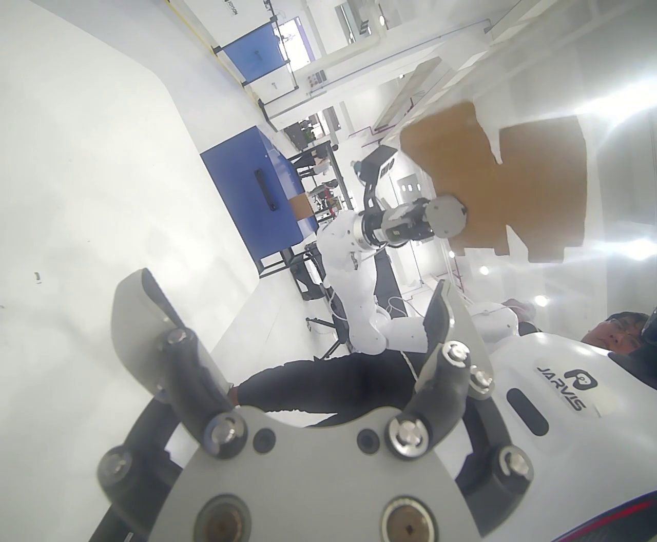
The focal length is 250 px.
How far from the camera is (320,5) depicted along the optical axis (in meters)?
4.736

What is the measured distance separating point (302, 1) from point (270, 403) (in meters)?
6.867

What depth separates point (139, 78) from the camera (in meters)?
0.494

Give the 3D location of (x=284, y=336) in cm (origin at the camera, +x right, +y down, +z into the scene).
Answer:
(-35.9, 67.7, 252.0)

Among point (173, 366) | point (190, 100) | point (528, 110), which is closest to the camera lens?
point (173, 366)

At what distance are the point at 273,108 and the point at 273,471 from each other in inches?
264.95

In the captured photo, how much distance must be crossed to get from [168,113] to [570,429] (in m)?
0.917

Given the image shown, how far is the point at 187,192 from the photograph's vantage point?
0.531 meters

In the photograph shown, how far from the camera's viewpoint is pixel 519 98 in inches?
183.11

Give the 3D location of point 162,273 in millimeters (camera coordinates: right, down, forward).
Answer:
(-245, 4, 379)

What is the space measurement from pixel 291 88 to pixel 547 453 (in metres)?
6.683

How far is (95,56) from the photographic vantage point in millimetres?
384

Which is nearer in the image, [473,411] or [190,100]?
[473,411]

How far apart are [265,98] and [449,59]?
4.035 meters

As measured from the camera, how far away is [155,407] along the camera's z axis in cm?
7.7

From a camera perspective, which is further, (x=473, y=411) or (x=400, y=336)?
(x=400, y=336)

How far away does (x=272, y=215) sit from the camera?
821 millimetres

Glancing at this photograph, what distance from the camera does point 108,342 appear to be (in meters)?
0.260

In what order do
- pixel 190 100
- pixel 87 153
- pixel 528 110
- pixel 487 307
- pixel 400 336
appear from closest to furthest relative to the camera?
pixel 87 153 → pixel 487 307 → pixel 400 336 → pixel 190 100 → pixel 528 110

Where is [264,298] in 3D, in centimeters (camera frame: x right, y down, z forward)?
(-54.2, 27.9, 242.1)

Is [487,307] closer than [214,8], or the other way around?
[487,307]

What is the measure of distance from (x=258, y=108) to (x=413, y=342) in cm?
644.1

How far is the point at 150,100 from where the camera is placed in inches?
20.21
